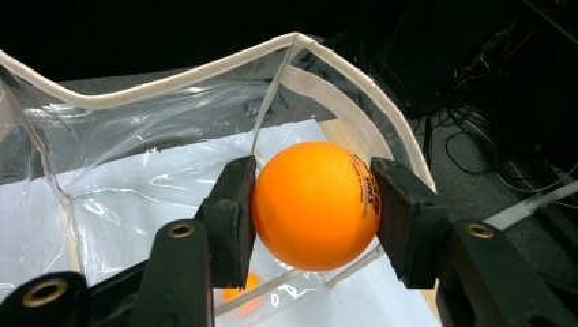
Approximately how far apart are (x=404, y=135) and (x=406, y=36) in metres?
1.30

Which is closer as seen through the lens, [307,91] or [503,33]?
[307,91]

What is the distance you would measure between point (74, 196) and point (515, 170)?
180.5 cm

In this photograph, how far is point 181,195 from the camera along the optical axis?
0.36m

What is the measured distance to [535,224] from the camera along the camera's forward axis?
53.40 inches

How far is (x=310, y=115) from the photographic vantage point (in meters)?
0.50

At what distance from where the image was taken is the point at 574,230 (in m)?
1.39

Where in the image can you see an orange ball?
(314, 203)

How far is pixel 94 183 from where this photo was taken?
1.125ft

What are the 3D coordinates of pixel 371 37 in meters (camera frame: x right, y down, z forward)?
(0.372, -0.562, 1.323)

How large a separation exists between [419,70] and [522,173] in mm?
749

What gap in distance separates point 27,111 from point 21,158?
0.153 feet

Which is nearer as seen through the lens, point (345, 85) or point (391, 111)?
point (391, 111)

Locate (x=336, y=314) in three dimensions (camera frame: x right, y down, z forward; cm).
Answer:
(5.4, 17.3, 33.7)

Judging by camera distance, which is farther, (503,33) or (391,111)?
(503,33)

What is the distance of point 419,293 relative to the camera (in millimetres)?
374

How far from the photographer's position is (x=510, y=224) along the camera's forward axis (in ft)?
4.25

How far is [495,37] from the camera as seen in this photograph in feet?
4.70
